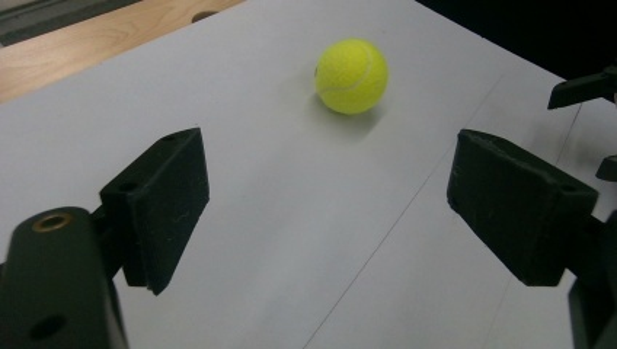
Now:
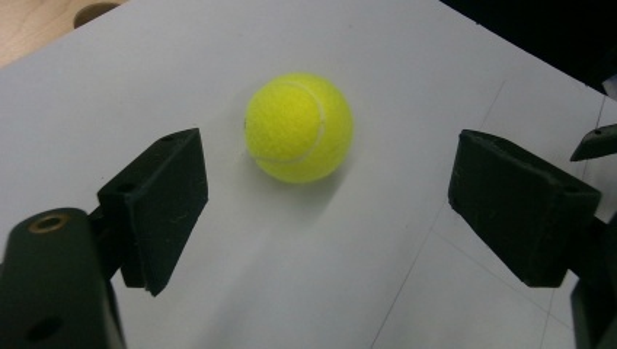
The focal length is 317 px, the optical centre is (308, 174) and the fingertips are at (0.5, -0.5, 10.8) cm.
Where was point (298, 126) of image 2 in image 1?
[354, 63]
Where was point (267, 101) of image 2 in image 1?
[334, 50]
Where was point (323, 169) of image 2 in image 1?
[368, 97]
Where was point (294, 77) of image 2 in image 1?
[351, 40]
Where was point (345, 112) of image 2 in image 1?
[384, 62]
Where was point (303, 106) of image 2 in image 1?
[357, 52]
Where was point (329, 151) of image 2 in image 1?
[373, 83]
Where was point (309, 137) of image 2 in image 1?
[361, 71]
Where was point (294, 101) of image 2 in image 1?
[352, 48]
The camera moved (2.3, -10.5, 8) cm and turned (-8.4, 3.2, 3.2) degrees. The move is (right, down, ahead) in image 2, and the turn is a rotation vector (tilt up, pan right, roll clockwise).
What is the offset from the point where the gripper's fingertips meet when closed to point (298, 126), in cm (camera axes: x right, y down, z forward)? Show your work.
In image 1: (354, 63)
Lens distortion: small
With the camera's turn undone = (354, 63) rotated by (8.4, -3.2, -3.2) degrees = (330, 6)
Shift in y = 6 - 126 = -120 px
Pixels from centre = 6 - 174 = -168 px
Depth = (focal length · move down - pixels from centre · move ahead) / shift = (317 · (-10.5) - (-168) · 8) / (-120) = (-3328.5 - (-1344)) / (-120) = -1984.5 / (-120) = 16.5 cm
Right of the camera = (x - centre x) · depth / focal length = (298 - 308) · 16.5 / 317 = -0.5 cm
Down from the camera = (y - centre y) · depth / focal length = (126 - 174) · 16.5 / 317 = -2.5 cm
Offset = (right, down, depth) - fingertips = (-0.5, -2.5, 16.5) - (0.5, -0.5, 10.8) = (-1.0, -2.0, 5.7) cm
Between the fingers? no
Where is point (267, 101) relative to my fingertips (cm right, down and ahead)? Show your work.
In image 1: (334, 50)
Lens distortion: small
With the camera's turn undone = (334, 50) rotated by (8.4, -3.2, -3.2) degrees = (309, -8)
Shift in y = -8 - 101 = -109 px
Pixels from centre = -8 - 174 = -182 px
Depth = (focal length · move down - pixels from centre · move ahead) / shift = (317 · (-10.5) - (-182) · 8) / (-109) = (-3328.5 - (-1456)) / (-109) = -1872.5 / (-109) = 17.2 cm
Right of the camera = (x - centre x) · depth / focal length = (267 - 308) · 17.2 / 317 = -2.2 cm
Down from the camera = (y - centre y) · depth / focal length = (101 - 174) · 17.2 / 317 = -4.0 cm
Offset = (right, down, depth) - fingertips = (-2.2, -4.0, 17.2) - (0.5, -0.5, 10.8) = (-2.7, -3.5, 6.4) cm
Between the fingers? no
